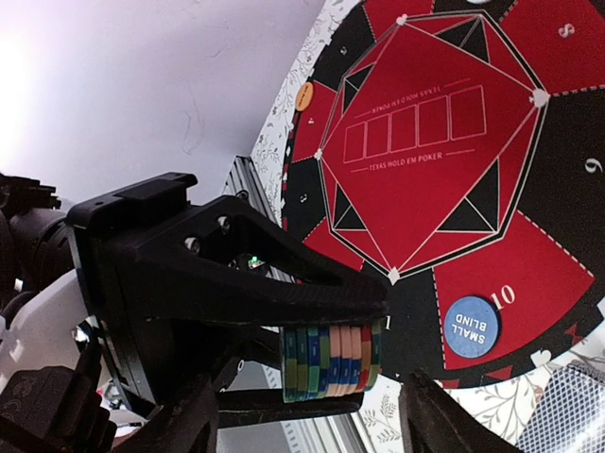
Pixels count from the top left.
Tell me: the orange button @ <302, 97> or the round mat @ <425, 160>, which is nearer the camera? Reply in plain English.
The round mat is the nearer one.
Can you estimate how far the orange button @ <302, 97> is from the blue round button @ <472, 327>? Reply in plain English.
40.3 cm or so.
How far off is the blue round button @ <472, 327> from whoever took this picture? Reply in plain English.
Roughly 21.3 cm from the viewpoint.
